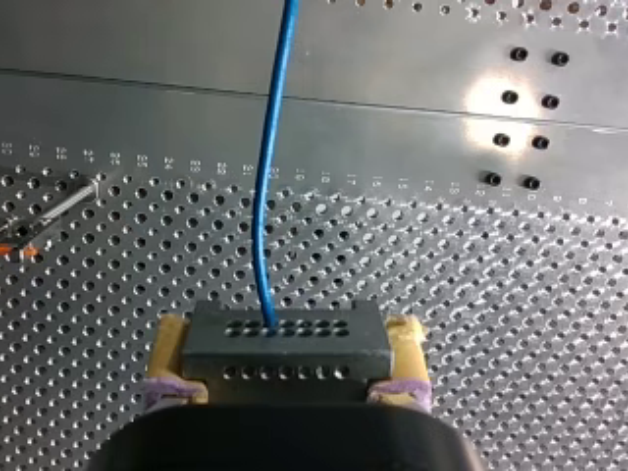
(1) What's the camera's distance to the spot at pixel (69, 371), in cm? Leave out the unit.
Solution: 48.7
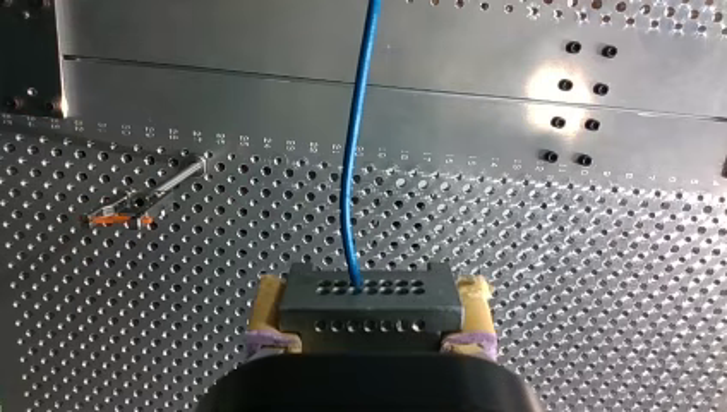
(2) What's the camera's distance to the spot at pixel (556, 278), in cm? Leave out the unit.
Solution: 49.0
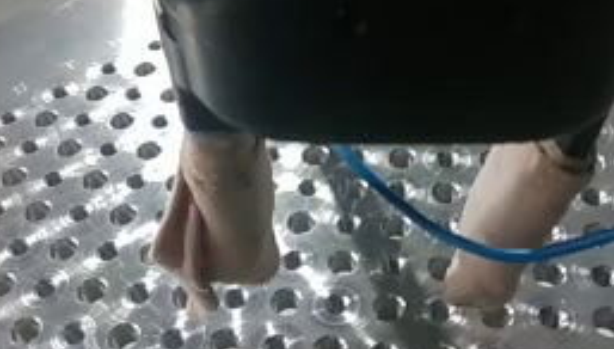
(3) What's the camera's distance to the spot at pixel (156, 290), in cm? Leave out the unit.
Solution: 20.7
